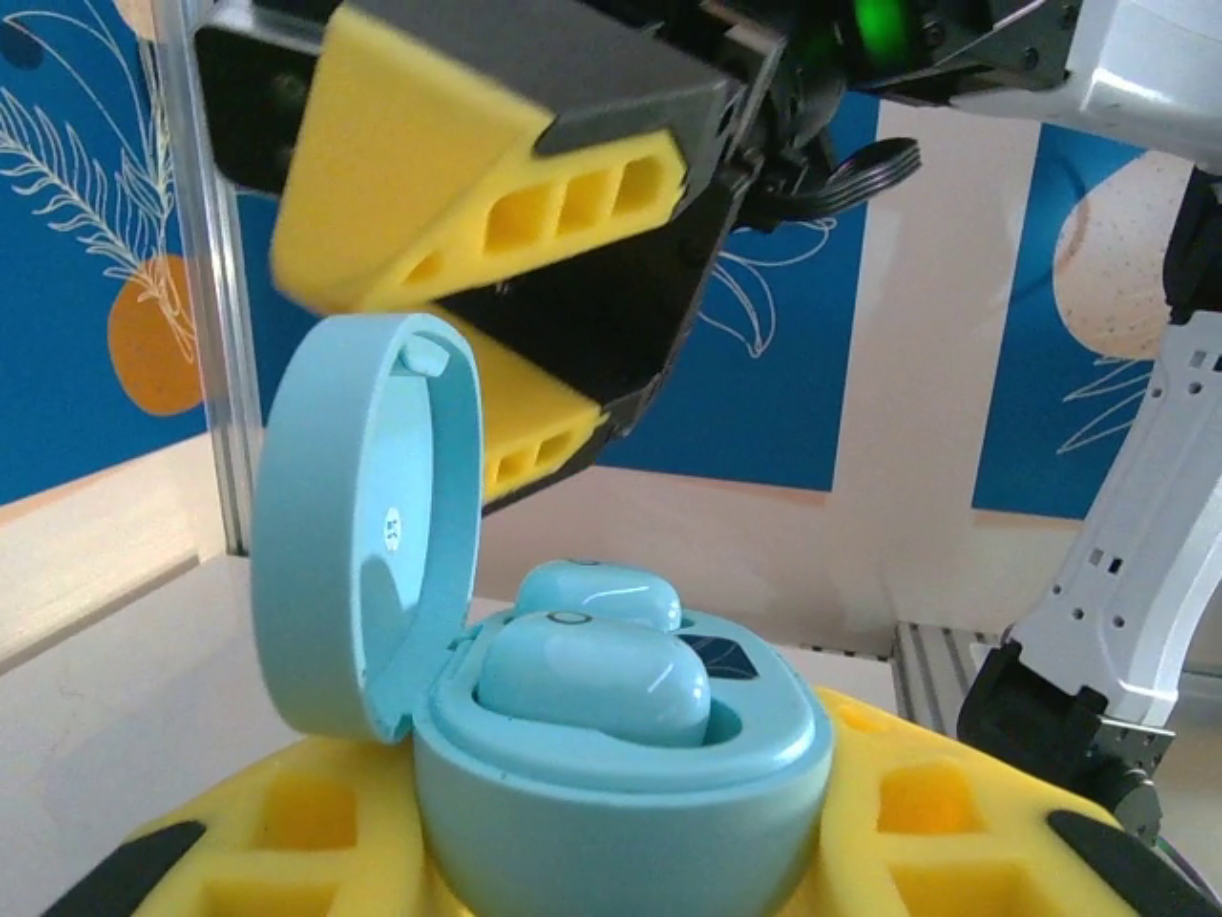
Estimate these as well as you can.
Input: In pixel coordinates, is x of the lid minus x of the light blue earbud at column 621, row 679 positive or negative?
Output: negative
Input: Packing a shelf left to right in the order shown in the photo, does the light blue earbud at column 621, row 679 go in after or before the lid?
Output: after
